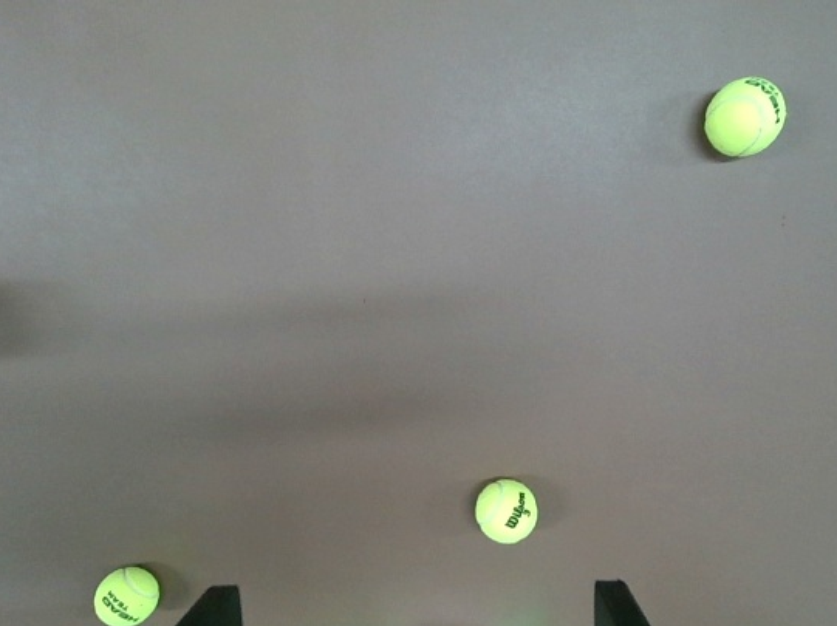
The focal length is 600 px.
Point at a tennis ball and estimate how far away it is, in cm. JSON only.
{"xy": [744, 115], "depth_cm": 52.0}
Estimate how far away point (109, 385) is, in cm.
66.7
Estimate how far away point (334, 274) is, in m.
0.626
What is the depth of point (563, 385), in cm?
65.6
